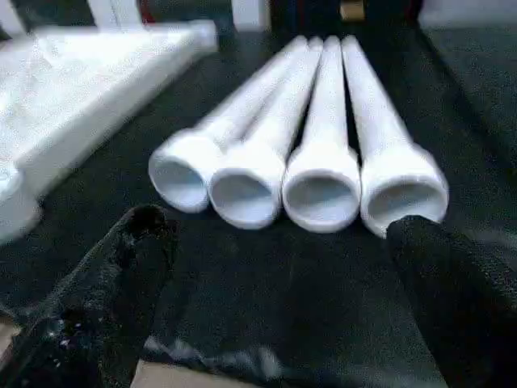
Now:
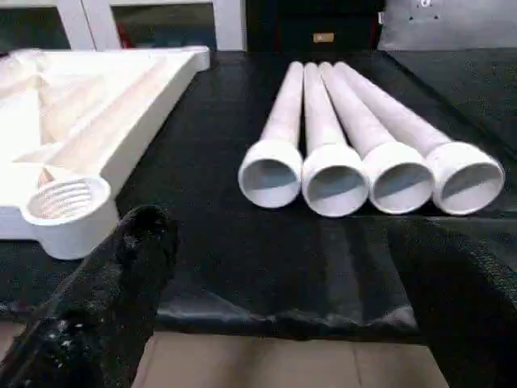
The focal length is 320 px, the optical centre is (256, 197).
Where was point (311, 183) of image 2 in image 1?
[217, 187]
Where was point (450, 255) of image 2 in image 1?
on the gripper
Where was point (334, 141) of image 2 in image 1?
[253, 139]
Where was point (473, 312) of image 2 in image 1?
on the gripper
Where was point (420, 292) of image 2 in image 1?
on the gripper
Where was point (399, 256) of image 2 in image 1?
on the gripper
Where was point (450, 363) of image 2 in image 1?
on the gripper
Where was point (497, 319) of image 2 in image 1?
on the gripper
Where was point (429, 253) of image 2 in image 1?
on the gripper
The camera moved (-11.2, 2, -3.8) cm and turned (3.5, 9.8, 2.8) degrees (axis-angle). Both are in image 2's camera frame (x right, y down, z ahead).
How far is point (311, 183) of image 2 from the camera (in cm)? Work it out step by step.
Same point in image 1: (217, 187)
Lens distortion: small
With the camera's turn undone = (217, 187) rotated by (-3.5, -9.8, -2.8) degrees = (160, 210)
Shift in x = 160 - 311 = -151 px
Pixels from centre = 160 - 256 = -96 px
Depth = (focal length · move right - pixels from centre · move ahead) / shift = (320 · (-11.2) - (-96) · (-3.8)) / (-151) = (-3584 - 364.8) / (-151) = -3948.8 / (-151) = 26.2 cm
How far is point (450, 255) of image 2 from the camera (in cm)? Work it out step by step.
Same point in image 1: it moves with the camera, so can't triangulate
Estimated depth ≈ 7.5 cm
